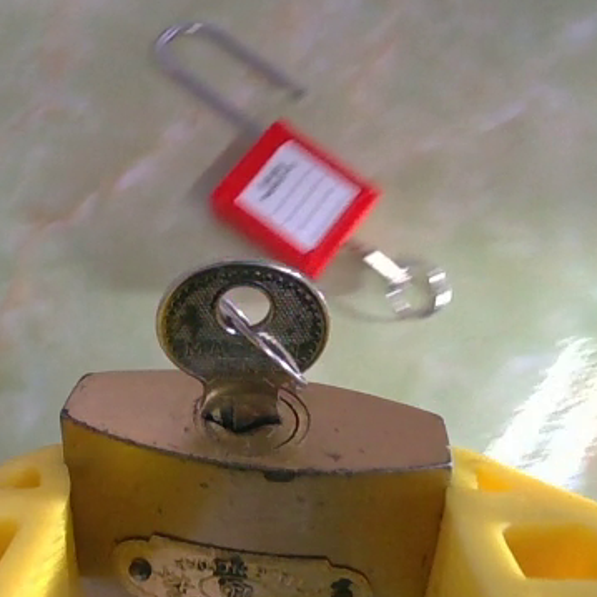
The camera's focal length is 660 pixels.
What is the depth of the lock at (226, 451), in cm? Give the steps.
True size: about 4.5 cm
Edges: (64, 451), (449, 451)
Size in pixels = 449 - 64 = 385 px
Depth = focal length * true size / size in pixels = 660 * 4.5 / 385 = 7.7 cm
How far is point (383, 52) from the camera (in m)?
0.260
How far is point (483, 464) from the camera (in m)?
0.081
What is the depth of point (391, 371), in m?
0.226
